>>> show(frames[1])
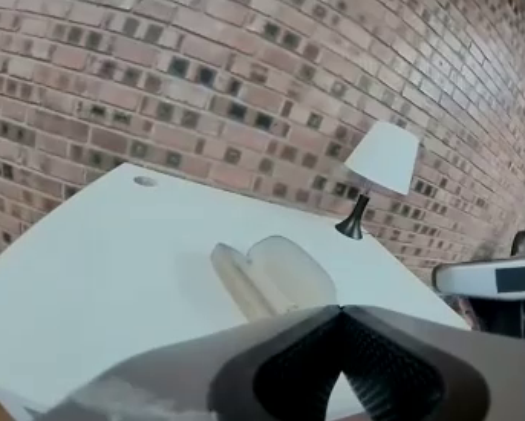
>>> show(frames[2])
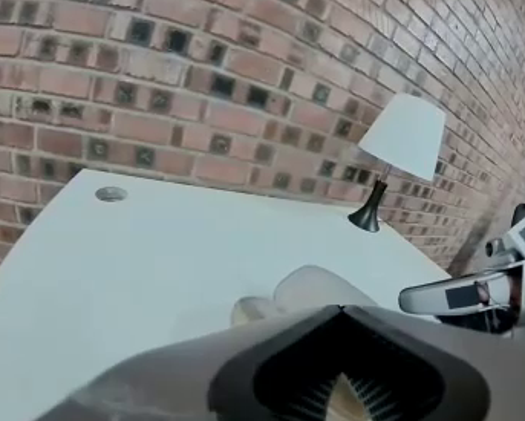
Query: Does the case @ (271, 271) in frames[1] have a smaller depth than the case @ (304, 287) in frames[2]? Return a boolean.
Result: false
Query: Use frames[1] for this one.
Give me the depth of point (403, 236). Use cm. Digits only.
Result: 87.4
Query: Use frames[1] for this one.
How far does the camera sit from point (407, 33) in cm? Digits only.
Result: 53.4
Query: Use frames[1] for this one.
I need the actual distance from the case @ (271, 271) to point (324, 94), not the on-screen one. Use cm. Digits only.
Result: 53.0
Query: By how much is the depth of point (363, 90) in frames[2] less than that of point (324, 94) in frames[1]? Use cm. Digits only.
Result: 10.5
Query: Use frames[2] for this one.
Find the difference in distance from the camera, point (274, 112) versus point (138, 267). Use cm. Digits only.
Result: 20.0
